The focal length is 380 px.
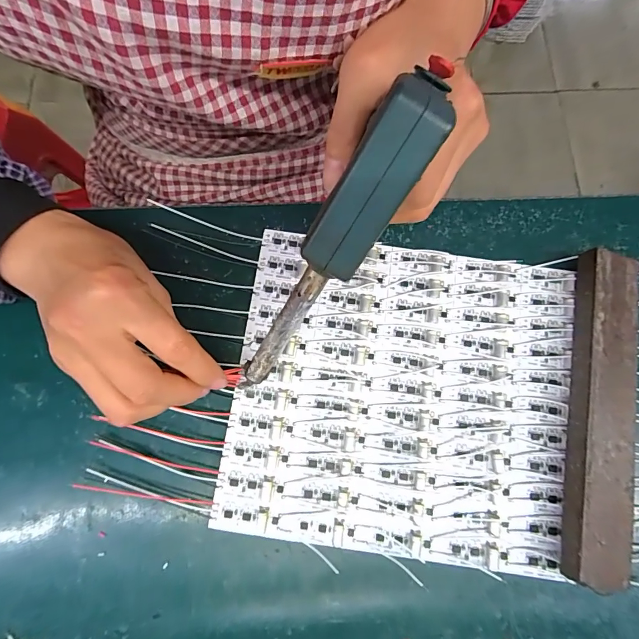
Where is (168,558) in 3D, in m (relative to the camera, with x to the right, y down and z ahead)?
(-0.091, 0.143, 0.228)

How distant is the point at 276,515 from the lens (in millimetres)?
231

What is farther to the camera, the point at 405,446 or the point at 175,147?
the point at 175,147

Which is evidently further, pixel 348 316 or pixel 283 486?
pixel 348 316

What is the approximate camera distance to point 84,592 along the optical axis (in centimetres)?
22.3

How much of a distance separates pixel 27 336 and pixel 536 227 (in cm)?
36.7

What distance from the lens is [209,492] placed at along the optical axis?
23.5 centimetres

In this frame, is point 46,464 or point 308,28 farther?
point 46,464

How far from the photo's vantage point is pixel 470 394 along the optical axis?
0.251 metres

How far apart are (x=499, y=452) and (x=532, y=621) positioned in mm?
93

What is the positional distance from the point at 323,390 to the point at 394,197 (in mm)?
138

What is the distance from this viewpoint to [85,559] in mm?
227

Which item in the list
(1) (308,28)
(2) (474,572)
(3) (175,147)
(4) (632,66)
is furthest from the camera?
(4) (632,66)

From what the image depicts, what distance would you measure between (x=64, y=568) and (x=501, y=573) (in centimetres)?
25.9

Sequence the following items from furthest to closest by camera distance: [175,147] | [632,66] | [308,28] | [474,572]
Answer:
[632,66] → [175,147] → [474,572] → [308,28]

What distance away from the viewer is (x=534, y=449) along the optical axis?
244 mm

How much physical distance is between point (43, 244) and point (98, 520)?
0.167 meters

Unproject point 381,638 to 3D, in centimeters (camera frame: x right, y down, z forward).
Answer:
(3.6, 18.4, 22.0)

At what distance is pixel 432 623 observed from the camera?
0.724ft

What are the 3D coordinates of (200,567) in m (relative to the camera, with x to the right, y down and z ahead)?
(-0.071, 0.148, 0.228)

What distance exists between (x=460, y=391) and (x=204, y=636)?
0.693ft

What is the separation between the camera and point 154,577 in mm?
225

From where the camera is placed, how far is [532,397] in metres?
0.252
